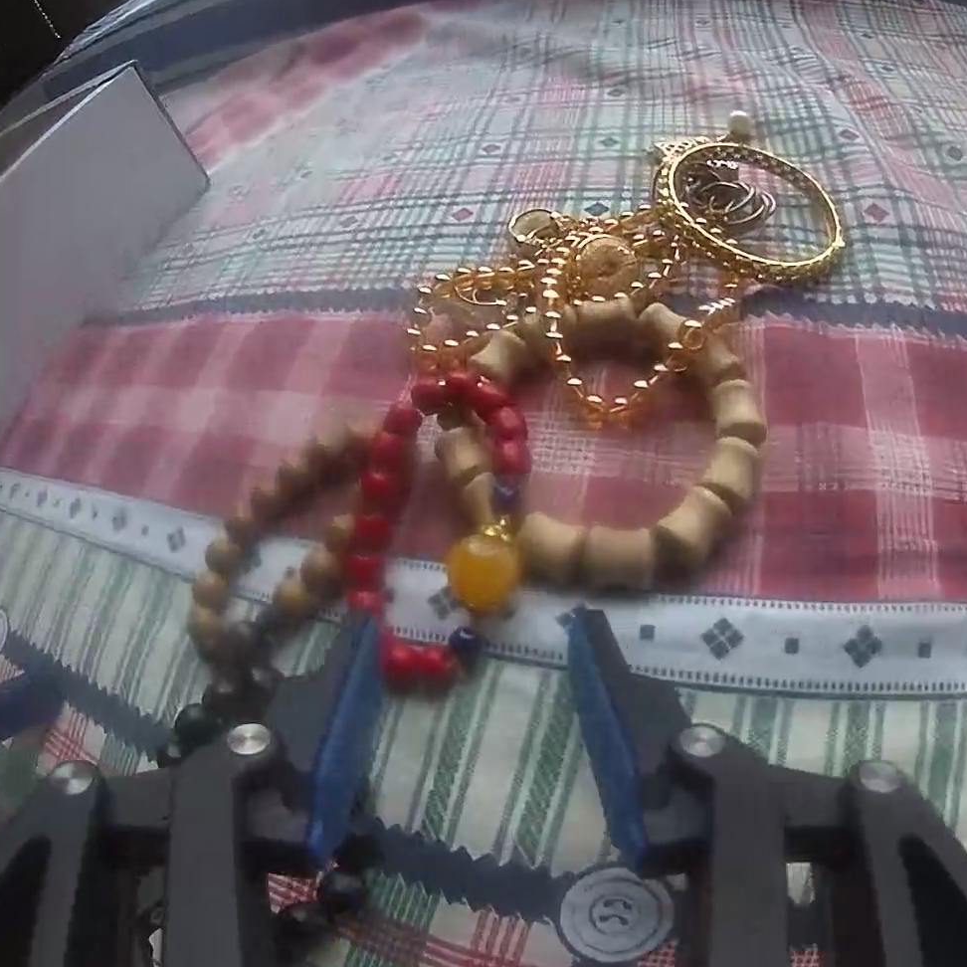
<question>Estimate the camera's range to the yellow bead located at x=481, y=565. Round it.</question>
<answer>5 inches</answer>
